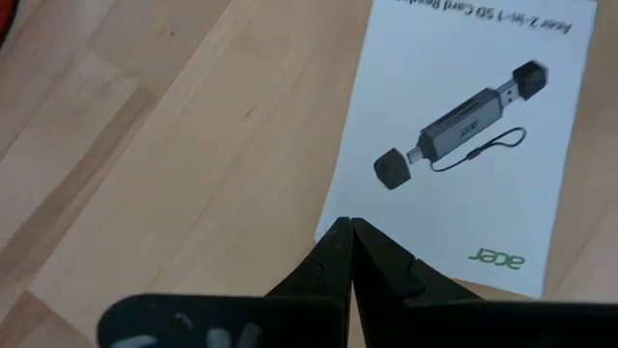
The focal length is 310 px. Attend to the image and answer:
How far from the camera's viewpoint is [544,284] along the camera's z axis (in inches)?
4.99

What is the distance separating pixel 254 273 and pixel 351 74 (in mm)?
95

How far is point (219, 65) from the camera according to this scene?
140 millimetres

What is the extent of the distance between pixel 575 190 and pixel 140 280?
187 millimetres

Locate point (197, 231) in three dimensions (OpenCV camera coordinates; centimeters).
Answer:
(-4.9, 2.3, 13.3)

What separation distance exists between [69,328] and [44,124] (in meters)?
0.09

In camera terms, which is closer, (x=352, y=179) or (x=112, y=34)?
(x=352, y=179)

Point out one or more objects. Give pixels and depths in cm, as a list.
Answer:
- white card box (463, 135): 11.9 cm

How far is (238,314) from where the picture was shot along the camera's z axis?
3.5 centimetres

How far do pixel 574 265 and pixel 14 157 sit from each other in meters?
0.24

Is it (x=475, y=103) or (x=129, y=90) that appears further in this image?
(x=129, y=90)

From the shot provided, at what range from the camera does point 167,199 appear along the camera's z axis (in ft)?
0.44

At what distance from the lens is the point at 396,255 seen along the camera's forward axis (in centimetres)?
7.5

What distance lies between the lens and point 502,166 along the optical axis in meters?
0.12

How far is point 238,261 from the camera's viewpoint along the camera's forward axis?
0.432ft

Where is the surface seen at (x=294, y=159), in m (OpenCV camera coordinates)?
(-0.007, -0.008, 0.135)

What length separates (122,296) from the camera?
0.432ft
